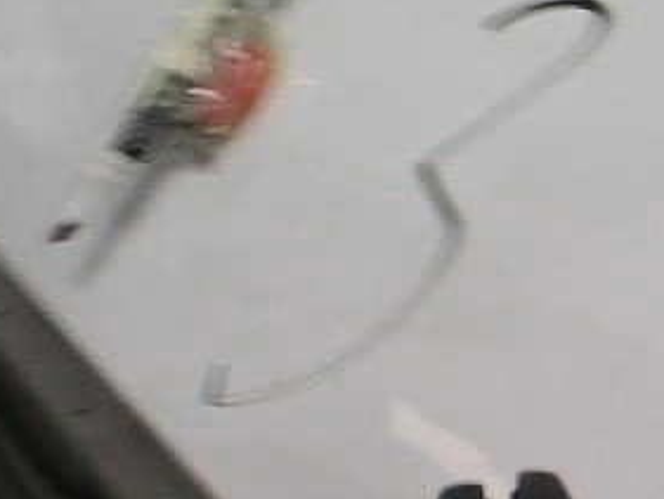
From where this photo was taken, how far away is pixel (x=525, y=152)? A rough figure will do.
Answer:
28 cm
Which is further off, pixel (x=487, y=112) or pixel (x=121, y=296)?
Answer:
Pixel (x=121, y=296)
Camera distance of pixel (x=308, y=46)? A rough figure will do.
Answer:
35 cm
